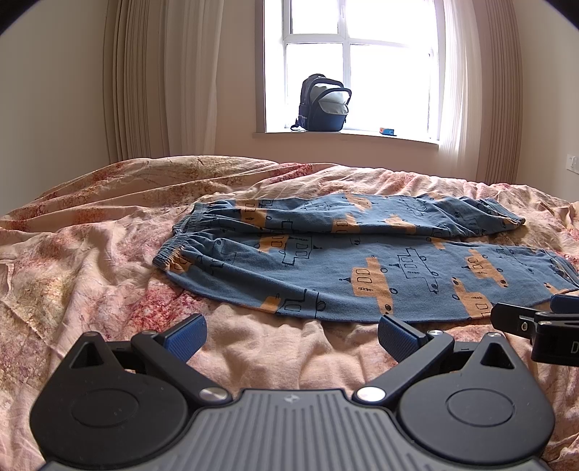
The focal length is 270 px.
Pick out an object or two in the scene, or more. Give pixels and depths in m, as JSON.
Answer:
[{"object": "rumpled pink floral bedspread", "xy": [90, 253], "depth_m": 0.327}, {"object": "dark backpack", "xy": [324, 105], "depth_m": 1.625}]

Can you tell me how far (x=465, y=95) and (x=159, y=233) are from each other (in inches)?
72.50

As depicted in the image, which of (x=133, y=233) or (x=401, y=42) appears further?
(x=401, y=42)

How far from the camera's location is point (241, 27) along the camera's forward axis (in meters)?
1.331

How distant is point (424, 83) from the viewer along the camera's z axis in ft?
6.195

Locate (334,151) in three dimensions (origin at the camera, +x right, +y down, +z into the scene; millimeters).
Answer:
(283, -657, 1701)

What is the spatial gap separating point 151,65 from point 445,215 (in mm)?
2038

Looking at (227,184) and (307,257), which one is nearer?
(307,257)

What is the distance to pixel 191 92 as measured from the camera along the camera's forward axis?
1473 mm

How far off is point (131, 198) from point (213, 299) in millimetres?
368

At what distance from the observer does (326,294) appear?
0.942ft

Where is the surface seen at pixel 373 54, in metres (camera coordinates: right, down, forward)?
(0.716, -1.733, 1.856)

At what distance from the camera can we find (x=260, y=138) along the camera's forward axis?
170.4cm

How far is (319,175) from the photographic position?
0.592 metres

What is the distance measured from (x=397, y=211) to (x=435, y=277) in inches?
8.16

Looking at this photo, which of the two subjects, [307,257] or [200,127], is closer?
[307,257]

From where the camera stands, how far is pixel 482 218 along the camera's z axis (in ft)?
1.472

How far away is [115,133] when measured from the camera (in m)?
1.637
